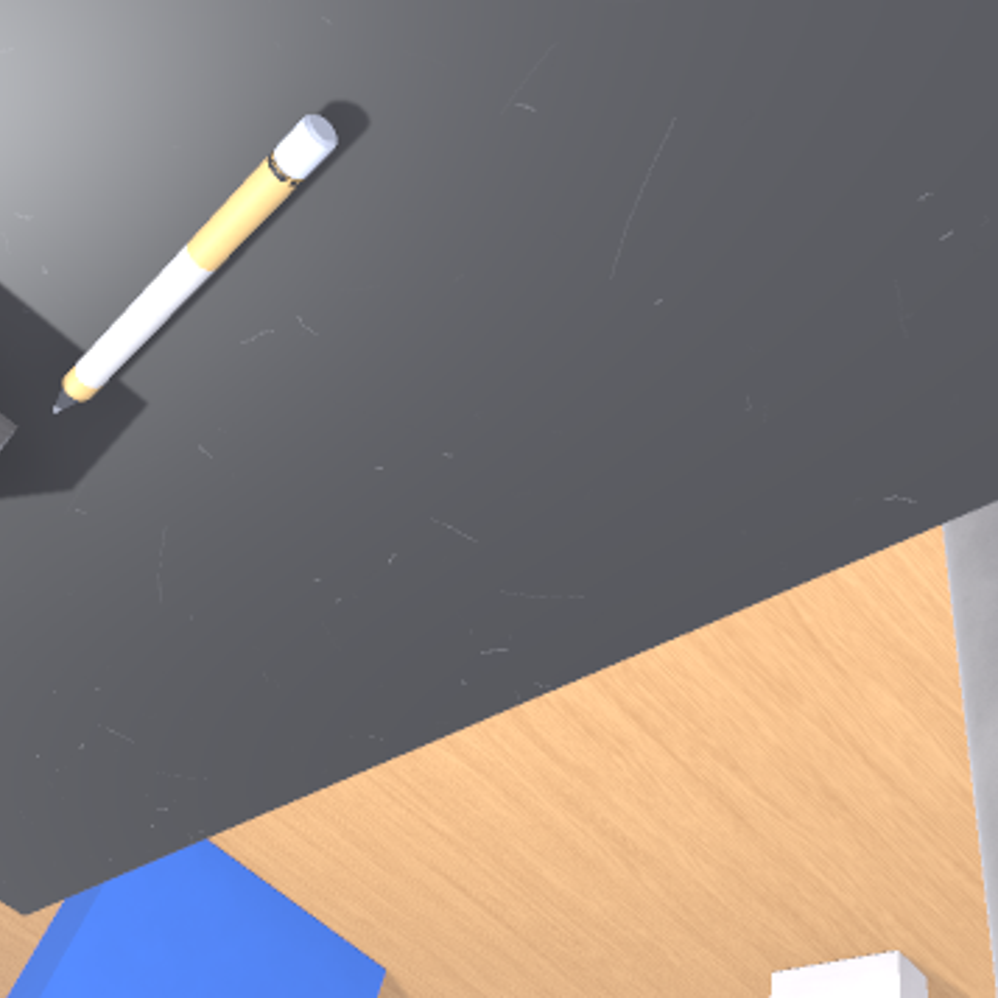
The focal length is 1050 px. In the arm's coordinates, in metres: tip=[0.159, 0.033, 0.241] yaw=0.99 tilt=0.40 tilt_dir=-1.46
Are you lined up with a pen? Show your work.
Pen: at (202, 255)
Spot straight below the gripper: (669, 93)
Error right in the picture ≈ -0.100 m
Error up in the picture ≈ -0.045 m
Picture right, in the arm's axes = (cos(yaw), sin(yaw)) = (cos(0.99), sin(0.99)) = (0.549, 0.836)
Picture up, in the arm's axes = (-sin(yaw), cos(yaw)) = (-0.836, 0.549)
Move = error right × picture right + error up × picture up = -0.100 × (0.549, 0.836) + (-0.045) × (-0.836, 0.549) = (-0.017, -0.108) m
Target = tip + move = (0.159, 0.033) + (-0.017, -0.108) = (0.142, -0.075) m
Distance to move = √((-0.017)² + (-0.108)²) = 0.109 m
Lined up (within 0.02 m)? 0.109 ≥ 0.02, so no
